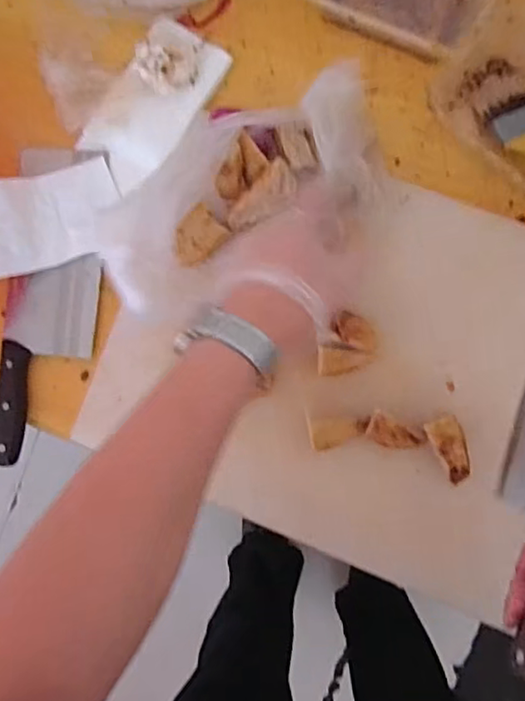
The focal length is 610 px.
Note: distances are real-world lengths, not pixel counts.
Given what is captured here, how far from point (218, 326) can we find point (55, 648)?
204 mm

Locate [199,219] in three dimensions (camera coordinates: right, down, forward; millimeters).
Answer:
(-61, -119, 560)

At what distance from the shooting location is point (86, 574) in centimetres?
31.1

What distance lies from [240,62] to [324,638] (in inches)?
44.93

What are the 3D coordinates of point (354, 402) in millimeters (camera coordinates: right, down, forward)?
(83, 50, 574)

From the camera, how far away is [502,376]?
0.552m

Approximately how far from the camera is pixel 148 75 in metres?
0.584

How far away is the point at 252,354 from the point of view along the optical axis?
383 mm

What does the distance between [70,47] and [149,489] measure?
49.6 cm

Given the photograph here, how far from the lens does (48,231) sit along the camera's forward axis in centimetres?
59.8

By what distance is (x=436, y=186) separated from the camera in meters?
0.585

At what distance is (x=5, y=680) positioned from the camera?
265 mm

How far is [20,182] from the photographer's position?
0.579m

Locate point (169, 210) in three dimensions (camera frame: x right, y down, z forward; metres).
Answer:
(-0.076, -0.110, 0.483)

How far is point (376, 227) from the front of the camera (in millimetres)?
569
